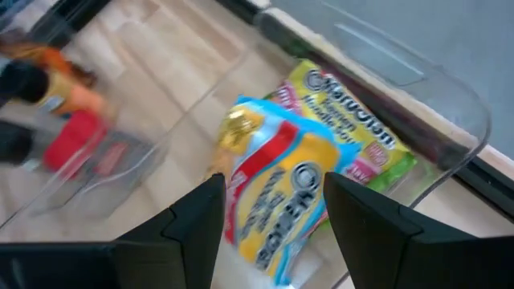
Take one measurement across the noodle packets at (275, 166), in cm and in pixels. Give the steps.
Physical span ≈ 11.9 cm
Endpoints: (233, 245), (302, 116)
Span in the image = sqrt((302 - 233)^2 + (245 - 116)^2) = 146 px
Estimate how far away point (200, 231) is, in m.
0.07
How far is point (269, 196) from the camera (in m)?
0.20
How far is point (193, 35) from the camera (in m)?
0.36
